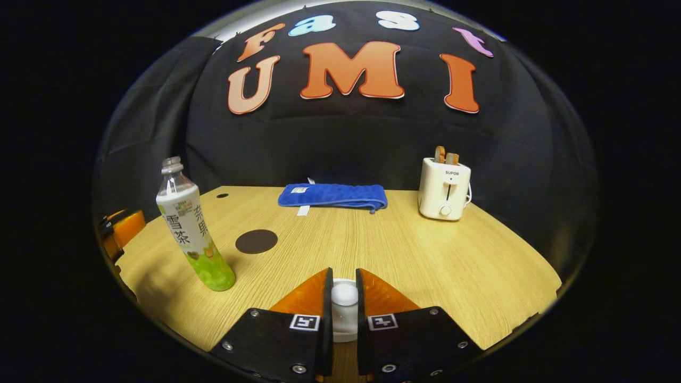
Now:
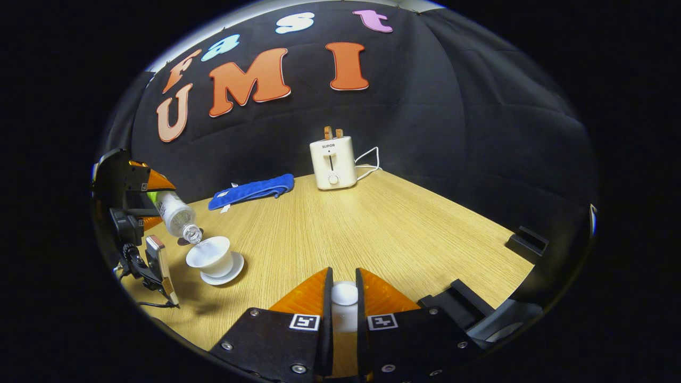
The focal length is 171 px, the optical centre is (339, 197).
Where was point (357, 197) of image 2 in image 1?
[463, 234]
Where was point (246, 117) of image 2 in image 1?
[345, 109]
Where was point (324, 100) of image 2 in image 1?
[435, 115]
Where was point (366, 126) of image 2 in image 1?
[467, 154]
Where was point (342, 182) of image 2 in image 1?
[452, 214]
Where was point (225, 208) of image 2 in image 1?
[304, 210]
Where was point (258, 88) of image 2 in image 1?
[367, 80]
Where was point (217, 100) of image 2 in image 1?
[313, 81]
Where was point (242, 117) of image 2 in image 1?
[340, 108]
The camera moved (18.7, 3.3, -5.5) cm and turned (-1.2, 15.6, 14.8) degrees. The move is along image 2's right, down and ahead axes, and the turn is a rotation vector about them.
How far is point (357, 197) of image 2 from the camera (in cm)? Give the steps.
Same point in image 1: (463, 234)
Lens distortion: too large to triangulate
Depth ≈ 46.4 cm
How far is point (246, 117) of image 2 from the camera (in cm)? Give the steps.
Same point in image 1: (345, 109)
Lens distortion: too large to triangulate
Depth ≈ 58.0 cm
